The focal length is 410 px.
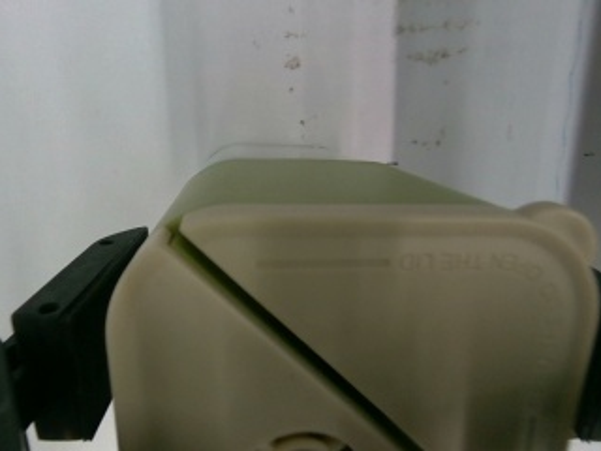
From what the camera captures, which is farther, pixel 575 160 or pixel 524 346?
pixel 575 160

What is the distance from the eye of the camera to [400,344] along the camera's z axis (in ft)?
0.21

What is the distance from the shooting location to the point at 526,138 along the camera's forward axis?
17.9 cm

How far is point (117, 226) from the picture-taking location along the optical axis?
6.50 inches

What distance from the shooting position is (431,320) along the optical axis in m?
0.06

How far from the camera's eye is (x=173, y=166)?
16.3 centimetres

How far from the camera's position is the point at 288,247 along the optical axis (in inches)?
2.32

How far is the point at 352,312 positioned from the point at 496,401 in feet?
0.10

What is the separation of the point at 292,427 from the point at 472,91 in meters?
0.15

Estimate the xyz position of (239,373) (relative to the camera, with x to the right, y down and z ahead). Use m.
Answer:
(-0.009, 0.023, 0.062)

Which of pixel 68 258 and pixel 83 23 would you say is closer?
pixel 83 23

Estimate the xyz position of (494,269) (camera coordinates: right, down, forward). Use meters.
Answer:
(0.029, 0.007, 0.063)

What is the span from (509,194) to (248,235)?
0.533 feet

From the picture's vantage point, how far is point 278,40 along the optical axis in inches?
6.10

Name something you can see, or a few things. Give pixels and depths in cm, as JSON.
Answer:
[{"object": "mat", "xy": [17, 141], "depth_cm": 15.2}, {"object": "cream container", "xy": [355, 320], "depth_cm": 6.3}]

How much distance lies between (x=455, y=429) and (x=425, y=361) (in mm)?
14

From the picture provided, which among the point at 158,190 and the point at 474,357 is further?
the point at 158,190

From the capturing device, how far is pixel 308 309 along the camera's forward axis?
61 mm
